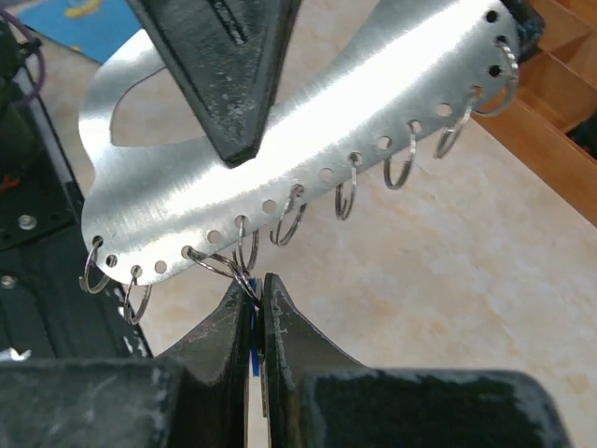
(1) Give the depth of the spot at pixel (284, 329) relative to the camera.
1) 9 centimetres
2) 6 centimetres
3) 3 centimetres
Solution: 1
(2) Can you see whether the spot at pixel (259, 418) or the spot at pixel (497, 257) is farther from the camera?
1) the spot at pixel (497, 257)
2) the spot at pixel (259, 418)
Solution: 1
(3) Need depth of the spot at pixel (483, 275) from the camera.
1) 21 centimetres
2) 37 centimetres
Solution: 2
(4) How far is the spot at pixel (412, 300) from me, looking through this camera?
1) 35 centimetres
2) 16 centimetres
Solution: 1
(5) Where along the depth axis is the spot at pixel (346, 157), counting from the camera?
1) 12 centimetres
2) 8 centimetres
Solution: 1
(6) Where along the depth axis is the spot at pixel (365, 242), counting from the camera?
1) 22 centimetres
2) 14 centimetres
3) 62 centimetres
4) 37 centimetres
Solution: 4
